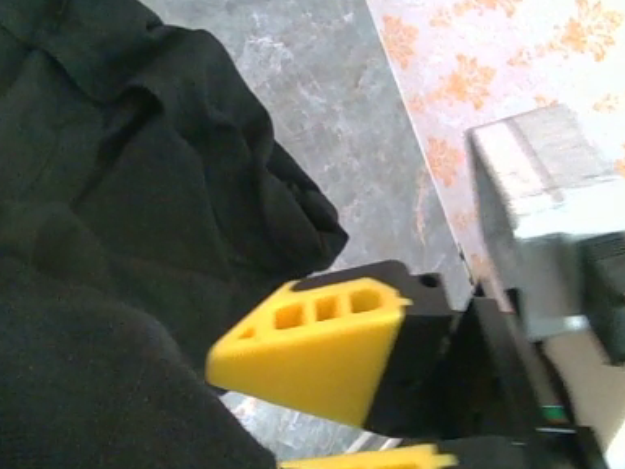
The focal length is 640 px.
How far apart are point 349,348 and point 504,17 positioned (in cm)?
55.1

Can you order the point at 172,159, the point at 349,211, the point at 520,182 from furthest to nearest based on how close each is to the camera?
the point at 349,211 > the point at 172,159 > the point at 520,182

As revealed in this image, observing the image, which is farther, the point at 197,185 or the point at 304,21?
the point at 304,21

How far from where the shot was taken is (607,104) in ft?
2.058

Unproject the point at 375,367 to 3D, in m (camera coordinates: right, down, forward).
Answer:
(0.020, 0.043, 0.204)

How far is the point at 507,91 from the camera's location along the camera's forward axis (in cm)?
67.5

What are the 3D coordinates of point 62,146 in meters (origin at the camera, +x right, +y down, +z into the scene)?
(-0.130, -0.046, 0.326)

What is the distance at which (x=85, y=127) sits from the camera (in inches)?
13.20

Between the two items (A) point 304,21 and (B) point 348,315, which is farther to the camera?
(A) point 304,21

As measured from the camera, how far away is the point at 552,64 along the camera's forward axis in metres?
0.644

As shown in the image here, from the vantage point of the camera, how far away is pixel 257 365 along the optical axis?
7.73 inches

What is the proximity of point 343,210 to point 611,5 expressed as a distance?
312 mm

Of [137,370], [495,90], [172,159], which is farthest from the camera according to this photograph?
[495,90]

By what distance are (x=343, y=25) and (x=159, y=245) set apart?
337 millimetres

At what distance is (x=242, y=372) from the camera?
0.197 meters

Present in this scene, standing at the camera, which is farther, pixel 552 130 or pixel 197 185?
pixel 197 185

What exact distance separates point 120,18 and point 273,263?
0.175 meters

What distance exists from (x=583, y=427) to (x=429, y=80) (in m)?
0.596

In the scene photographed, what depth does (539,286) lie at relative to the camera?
143 millimetres

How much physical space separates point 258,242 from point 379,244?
0.586ft

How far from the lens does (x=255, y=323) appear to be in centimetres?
19.9

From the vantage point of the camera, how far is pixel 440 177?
0.744m

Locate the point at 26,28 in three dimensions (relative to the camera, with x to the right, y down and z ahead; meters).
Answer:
(-0.148, -0.107, 0.326)
